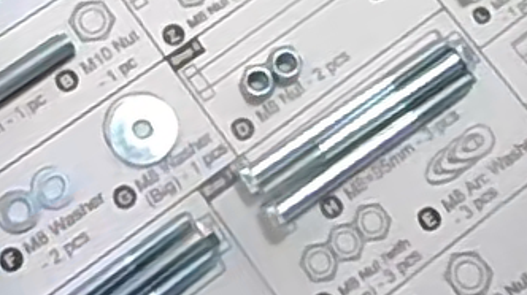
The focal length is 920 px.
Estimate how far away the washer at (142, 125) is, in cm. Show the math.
Opposite edges: (104, 130), (180, 130)
True size: about 3.0 cm
Size in the image = 180 - 104 = 76 px
Distance from the camera = focal length * true size / size in the image = 920 * 3.0 / 76 = 36.3 cm
